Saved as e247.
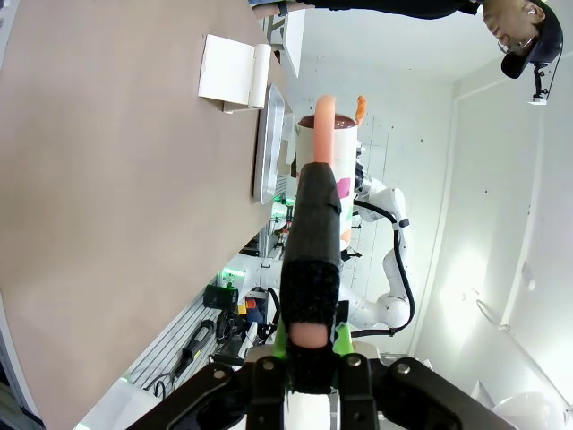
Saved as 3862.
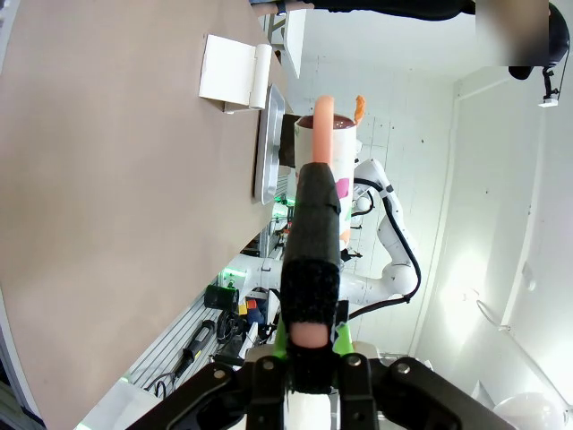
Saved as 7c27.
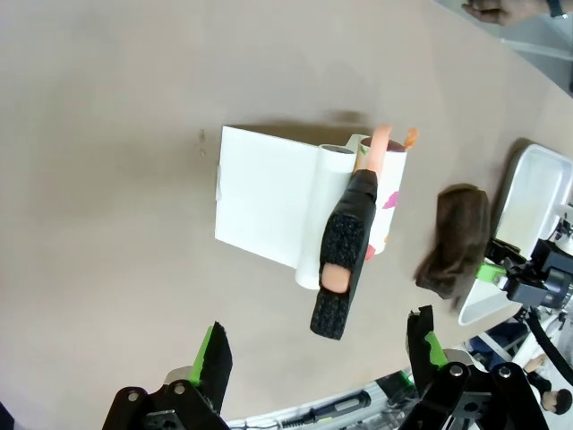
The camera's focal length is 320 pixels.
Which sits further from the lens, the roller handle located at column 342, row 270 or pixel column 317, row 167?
I'd go with pixel column 317, row 167.
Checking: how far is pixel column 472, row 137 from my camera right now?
Depth: 36.7 centimetres.
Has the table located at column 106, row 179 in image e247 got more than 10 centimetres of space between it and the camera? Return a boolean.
true
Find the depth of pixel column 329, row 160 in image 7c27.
The camera is 20.6 centimetres from pixel column 329, row 160 in image 7c27.
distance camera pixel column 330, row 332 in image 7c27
Around 17.8 centimetres.
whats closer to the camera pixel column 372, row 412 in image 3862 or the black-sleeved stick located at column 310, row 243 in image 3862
Pixel column 372, row 412 in image 3862 is nearer.
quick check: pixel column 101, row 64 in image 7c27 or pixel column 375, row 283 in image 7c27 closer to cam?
The nearer one is pixel column 101, row 64 in image 7c27.
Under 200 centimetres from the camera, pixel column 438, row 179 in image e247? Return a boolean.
false
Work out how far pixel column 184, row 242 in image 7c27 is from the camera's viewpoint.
Depth: 28.5 centimetres.
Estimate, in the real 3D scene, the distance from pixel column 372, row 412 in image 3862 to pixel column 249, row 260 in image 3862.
~114.2 centimetres
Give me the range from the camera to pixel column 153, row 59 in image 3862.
About 30.9 centimetres.
